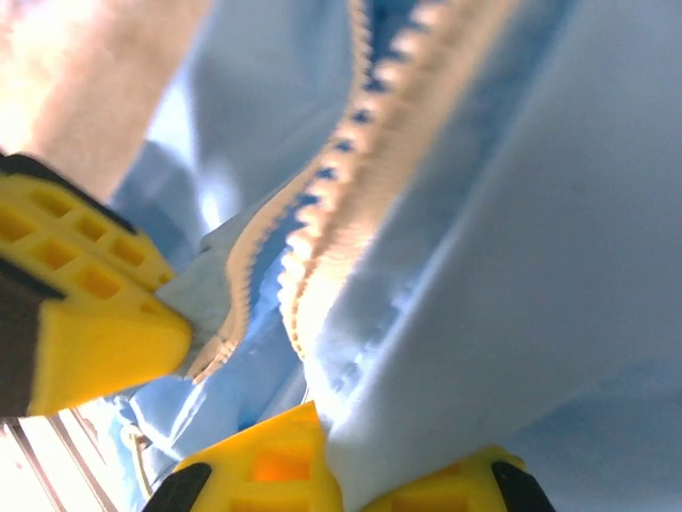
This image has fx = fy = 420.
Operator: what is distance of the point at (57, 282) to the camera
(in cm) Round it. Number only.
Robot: 10
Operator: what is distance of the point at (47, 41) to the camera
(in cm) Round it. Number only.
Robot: 31
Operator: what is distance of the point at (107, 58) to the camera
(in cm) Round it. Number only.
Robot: 27
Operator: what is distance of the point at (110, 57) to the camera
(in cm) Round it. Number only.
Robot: 27
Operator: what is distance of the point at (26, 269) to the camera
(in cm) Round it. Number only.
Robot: 9
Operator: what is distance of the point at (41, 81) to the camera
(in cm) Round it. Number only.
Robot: 31
